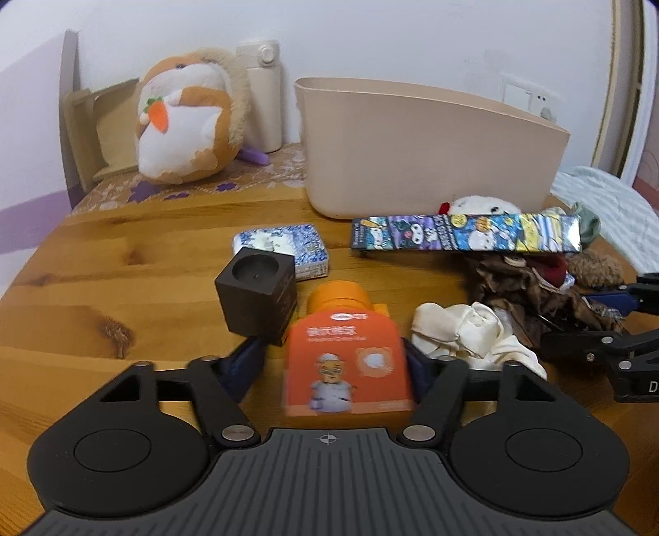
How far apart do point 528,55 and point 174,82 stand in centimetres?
63.5

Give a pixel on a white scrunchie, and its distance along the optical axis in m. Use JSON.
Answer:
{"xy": [469, 330], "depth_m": 0.134}

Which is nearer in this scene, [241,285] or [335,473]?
[335,473]

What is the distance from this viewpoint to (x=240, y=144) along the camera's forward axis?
32.9cm

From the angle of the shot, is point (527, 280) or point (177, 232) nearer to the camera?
point (527, 280)

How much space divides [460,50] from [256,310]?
559mm

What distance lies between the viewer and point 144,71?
1.191 feet

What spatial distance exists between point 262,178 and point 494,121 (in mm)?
271

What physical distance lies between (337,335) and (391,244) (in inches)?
4.10

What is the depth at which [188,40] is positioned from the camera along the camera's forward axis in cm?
35.0

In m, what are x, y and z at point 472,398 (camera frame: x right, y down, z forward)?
(0.046, 0.042, 0.085)

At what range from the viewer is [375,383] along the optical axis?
107 mm

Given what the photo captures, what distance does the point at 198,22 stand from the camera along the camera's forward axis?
0.333 meters

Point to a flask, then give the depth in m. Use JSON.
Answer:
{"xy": [263, 95], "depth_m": 0.381}

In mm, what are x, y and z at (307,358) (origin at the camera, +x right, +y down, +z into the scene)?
(-8, 34, 115)

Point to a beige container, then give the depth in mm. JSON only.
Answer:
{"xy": [428, 148], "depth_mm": 225}

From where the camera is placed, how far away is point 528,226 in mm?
170

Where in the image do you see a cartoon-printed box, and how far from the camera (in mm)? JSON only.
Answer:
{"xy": [465, 235], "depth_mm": 187}

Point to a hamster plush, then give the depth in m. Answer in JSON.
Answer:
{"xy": [189, 119], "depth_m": 0.283}

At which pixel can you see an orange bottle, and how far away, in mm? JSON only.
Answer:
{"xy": [346, 350], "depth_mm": 117}

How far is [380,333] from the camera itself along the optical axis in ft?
0.402

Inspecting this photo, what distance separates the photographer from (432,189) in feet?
0.835
